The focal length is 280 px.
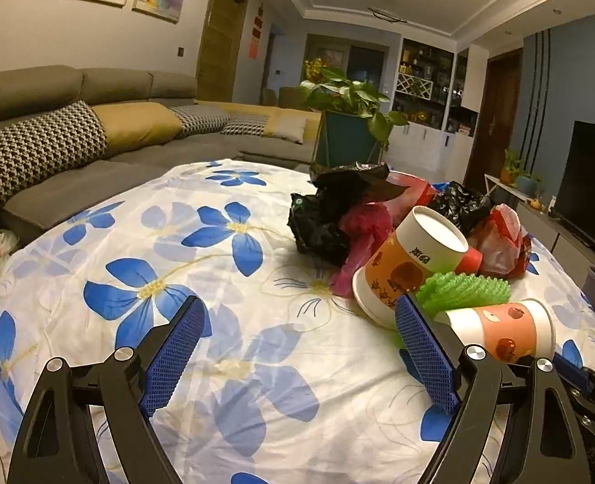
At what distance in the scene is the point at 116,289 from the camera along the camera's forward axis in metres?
0.177

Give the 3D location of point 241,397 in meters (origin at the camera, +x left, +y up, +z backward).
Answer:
(0.033, -0.091, -0.139)

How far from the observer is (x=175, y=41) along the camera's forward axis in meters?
1.811

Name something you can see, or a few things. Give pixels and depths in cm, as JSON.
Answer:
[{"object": "sofa", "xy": [79, 155], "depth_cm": 88.6}, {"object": "cup", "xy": [506, 330], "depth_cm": 13.1}, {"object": "potted plant", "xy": [348, 120], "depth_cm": 61.7}]

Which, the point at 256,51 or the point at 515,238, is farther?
the point at 256,51

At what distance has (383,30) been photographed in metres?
3.702

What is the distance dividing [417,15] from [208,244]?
4.922 m

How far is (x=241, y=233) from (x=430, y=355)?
0.229 meters

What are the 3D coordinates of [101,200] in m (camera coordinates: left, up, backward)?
(0.604, 0.120, -0.680)

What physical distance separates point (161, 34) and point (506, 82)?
169.23 inches

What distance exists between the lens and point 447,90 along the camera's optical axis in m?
3.879

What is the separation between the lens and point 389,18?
110.92 inches

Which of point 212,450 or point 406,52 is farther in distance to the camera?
point 406,52

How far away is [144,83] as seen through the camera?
1.478 meters

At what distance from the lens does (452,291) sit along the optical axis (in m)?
0.155

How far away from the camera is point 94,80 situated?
105.3 cm

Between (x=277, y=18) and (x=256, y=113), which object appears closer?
(x=256, y=113)

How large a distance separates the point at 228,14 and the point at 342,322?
3.735 metres
